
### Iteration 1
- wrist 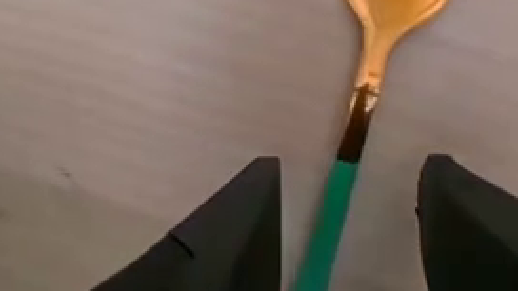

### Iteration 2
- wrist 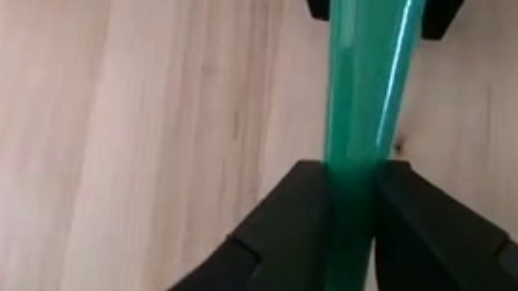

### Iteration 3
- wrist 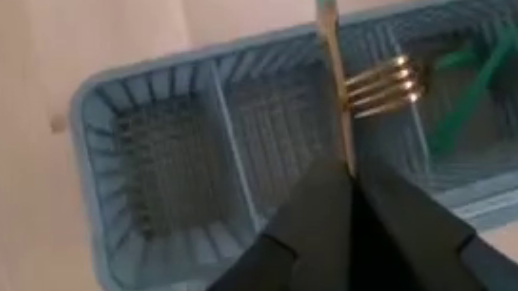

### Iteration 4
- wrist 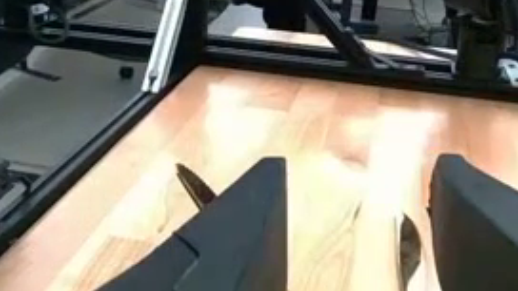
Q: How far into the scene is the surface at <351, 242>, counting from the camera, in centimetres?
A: around 46.6 centimeters
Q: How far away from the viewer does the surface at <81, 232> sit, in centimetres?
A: around 46.7 centimeters
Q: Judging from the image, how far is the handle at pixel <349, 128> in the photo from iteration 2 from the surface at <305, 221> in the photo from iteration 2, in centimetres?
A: around 2.4 centimeters
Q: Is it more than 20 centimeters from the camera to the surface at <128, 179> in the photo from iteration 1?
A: no
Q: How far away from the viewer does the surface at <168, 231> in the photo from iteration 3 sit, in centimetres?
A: around 38.7 centimeters
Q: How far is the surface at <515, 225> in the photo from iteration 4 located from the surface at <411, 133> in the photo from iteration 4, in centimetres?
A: around 57.4 centimeters
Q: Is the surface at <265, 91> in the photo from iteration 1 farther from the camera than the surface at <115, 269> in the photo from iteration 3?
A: no
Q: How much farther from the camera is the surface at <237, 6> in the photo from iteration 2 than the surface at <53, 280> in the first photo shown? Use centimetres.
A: 2.0 centimeters
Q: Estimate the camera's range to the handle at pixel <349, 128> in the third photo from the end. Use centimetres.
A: around 9.9 centimeters
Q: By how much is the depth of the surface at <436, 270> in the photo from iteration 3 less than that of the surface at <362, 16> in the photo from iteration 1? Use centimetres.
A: 4.5 centimeters
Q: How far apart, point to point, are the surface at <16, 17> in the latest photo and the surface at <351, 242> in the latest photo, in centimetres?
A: around 62.7 centimeters
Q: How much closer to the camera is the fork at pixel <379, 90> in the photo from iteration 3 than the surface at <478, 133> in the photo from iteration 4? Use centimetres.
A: 35.3 centimeters
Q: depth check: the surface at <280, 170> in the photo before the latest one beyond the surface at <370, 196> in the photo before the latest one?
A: yes
